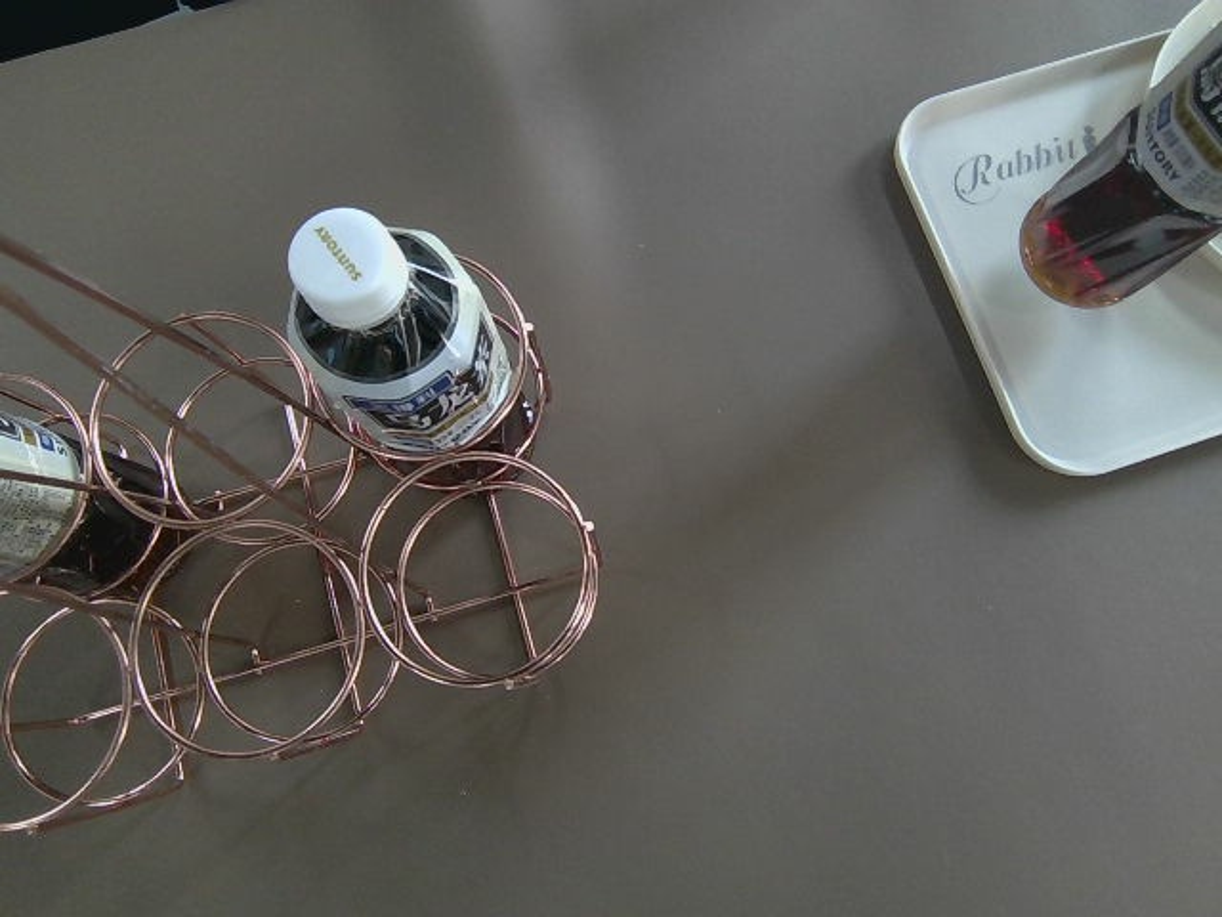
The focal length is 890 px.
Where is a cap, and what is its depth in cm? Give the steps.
Location: (346, 258)
Edge pixels: (308, 300), (389, 234)
Size in pixels = √((389 - 308)² + (300 - 234)²) = 104 px
Real size ≈ 2.9 cm
Depth = focal length × real size / size in pixels = 890 × 2.9 / 104 = 24.8 cm
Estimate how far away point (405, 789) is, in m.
0.42
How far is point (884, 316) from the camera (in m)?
0.47
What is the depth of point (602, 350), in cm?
46.7
